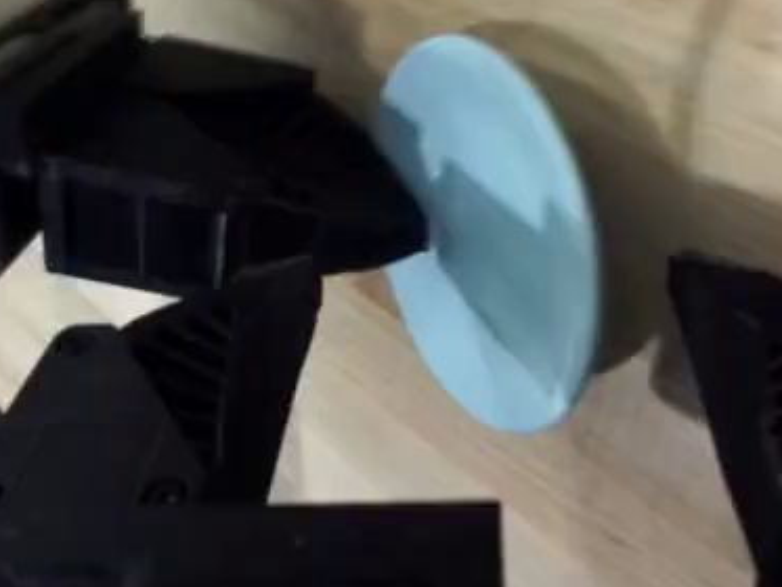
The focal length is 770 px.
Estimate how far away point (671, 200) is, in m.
0.20
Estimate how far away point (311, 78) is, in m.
0.26
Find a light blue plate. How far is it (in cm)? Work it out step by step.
Location: (502, 286)
Edge pixels: (476, 40), (506, 429)
Apparent size = √((506 − 476)² + (429 − 40)²) = 390 px
Physical size ≈ 10.9 cm
Distance from the camera = focal length × physical size ÷ apparent size = 770 × 10.9 ÷ 390 = 21.5 cm
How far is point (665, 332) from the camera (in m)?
0.22
